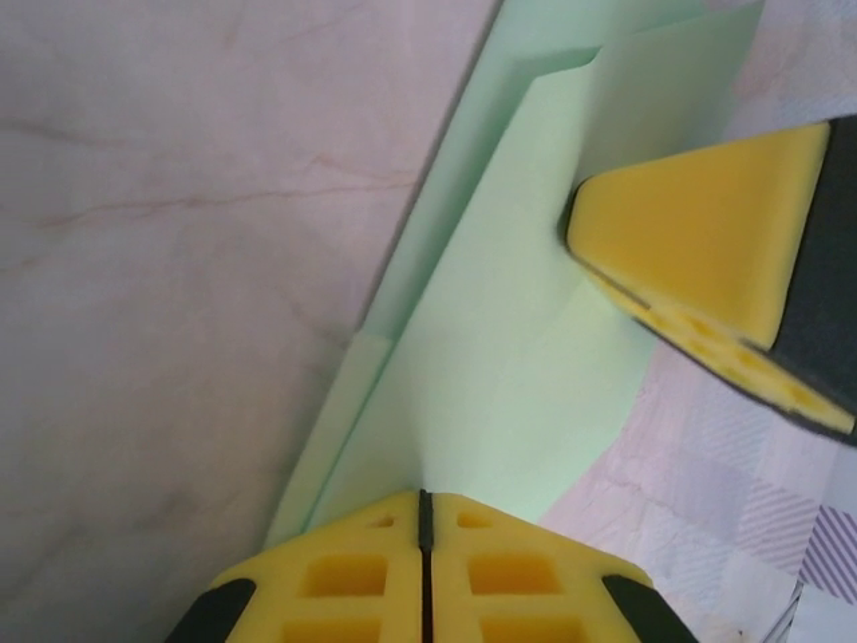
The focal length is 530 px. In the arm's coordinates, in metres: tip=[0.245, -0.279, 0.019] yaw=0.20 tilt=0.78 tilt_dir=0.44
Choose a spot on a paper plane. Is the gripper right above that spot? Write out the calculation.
Paper plane: pixel (496, 348)
Where the gripper would land: (412, 513)
Gap right in the image ~ 0.021 m
Gap up in the image ~ 0.026 m
Image right, in the arm's axes = (cos(yaw), sin(yaw)) = (cos(0.20), sin(0.20)) = (0.980, 0.199)
Image up, in the arm's axes = (-sin(yaw), cos(yaw)) = (-0.199, 0.980)
Move = gap right * image right + gap up * image up = 0.021 * (0.980, 0.199) + 0.026 * (-0.199, 0.980) = (0.015, 0.030) m
Target = tip + move = (0.245, -0.279) + (0.015, 0.030) = (0.260, -0.249) m
Length of the move = sqrt(0.015**2 + 0.030**2) = 0.034 m
Lined up (within 0.02 m)? 0.034 >= 0.02, so no
